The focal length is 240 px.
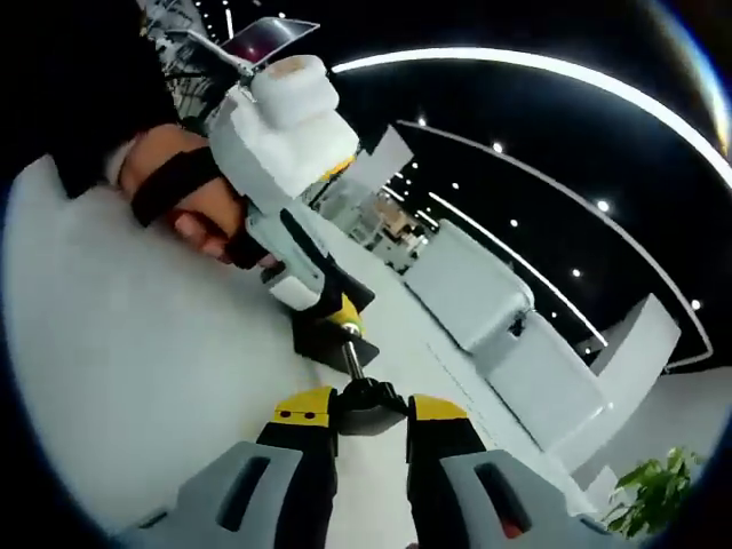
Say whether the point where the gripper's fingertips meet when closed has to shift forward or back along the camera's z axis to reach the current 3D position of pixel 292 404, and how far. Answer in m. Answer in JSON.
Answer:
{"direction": "back", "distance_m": 0.043}

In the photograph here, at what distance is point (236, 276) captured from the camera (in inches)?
6.35

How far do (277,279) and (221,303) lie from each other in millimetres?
42

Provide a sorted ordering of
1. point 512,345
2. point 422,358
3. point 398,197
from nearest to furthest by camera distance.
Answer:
point 422,358 → point 512,345 → point 398,197

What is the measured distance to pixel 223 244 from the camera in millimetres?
119

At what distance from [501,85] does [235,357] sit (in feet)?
10.401

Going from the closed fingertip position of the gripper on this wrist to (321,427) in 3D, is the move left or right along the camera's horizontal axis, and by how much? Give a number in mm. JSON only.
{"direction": "left", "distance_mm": 31}

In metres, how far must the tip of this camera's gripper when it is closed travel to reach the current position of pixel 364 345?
0.036

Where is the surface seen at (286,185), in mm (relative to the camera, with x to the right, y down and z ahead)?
(-44, -44, 107)

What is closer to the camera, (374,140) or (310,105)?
(310,105)

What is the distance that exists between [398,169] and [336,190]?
1.718 metres

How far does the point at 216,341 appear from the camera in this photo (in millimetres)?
104

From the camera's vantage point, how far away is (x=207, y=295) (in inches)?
4.79

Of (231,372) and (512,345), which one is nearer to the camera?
(231,372)

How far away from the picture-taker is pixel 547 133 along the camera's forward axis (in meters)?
1.876

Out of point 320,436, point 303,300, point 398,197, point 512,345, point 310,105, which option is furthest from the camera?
point 398,197

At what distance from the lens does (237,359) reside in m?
0.107

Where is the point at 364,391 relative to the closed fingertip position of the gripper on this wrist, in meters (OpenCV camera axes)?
(-0.017, -0.001, -0.024)

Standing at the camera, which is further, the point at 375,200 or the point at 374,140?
the point at 375,200

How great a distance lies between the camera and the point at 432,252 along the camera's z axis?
844mm

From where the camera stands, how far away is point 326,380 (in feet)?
0.501

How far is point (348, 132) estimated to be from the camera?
11.2 centimetres

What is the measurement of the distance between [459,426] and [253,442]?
0.085 meters

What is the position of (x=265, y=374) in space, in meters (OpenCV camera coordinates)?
(-0.061, 0.055, 0.115)

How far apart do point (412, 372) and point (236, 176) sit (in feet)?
0.890

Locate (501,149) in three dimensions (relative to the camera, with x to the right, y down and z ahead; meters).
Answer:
(1.771, -1.779, 2.745)

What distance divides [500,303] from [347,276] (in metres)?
0.610
